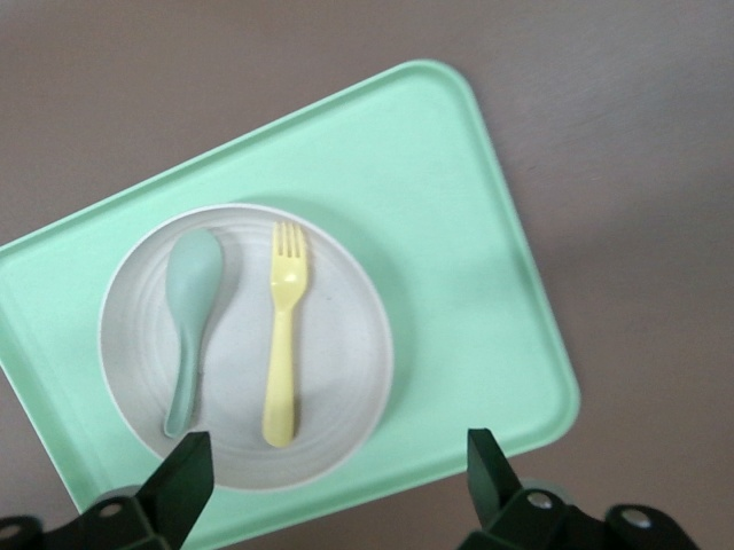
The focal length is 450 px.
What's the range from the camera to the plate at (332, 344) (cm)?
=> Depth: 30.7 centimeters.
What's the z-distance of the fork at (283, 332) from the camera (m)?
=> The camera is 0.303 meters from the fork at (283, 332).
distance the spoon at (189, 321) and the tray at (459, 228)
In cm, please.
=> 18.7 centimeters
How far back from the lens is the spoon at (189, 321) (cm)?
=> I'd estimate 29.0 centimeters.
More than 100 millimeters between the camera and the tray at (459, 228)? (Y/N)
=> Y
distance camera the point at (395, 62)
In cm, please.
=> Maybe 27.9 centimeters.
